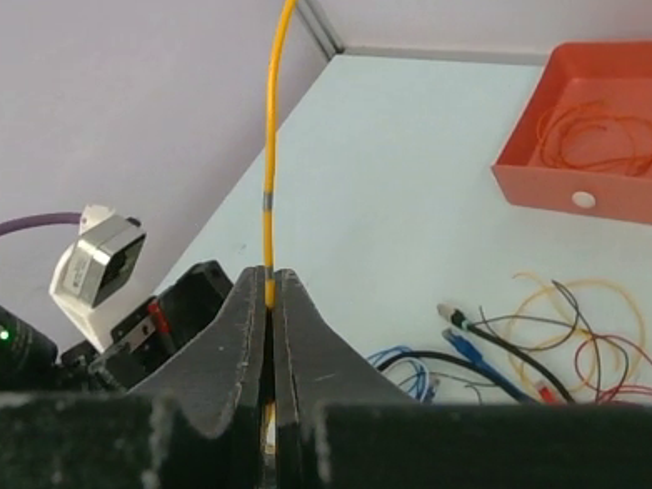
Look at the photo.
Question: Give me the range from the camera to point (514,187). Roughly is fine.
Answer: 704 mm.

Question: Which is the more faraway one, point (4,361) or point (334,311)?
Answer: Point (334,311).

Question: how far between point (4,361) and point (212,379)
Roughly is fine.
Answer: 336 mm.

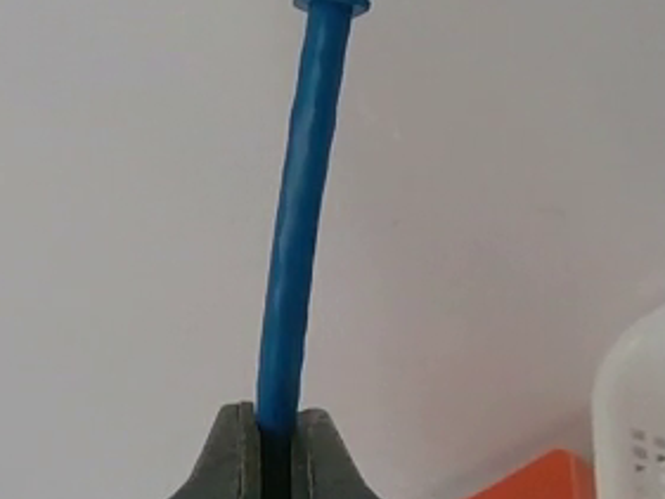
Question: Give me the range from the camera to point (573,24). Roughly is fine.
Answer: 386 mm.

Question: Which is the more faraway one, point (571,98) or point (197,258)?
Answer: Point (197,258).

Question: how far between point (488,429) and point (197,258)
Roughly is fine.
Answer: 229 mm.

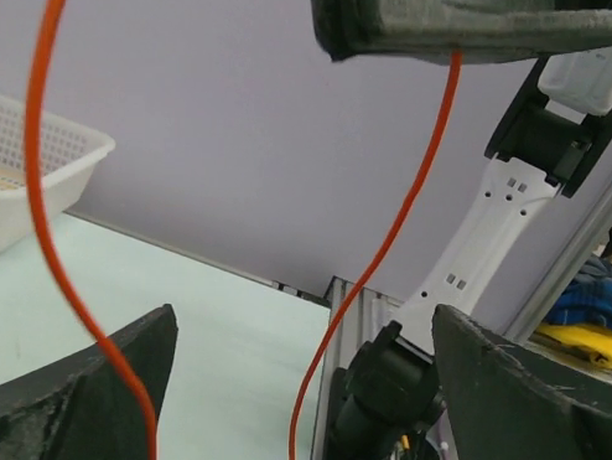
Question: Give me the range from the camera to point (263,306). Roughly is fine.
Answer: 646 mm.

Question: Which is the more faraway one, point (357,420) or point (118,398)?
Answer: Point (357,420).

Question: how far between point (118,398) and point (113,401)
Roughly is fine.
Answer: 3 mm.

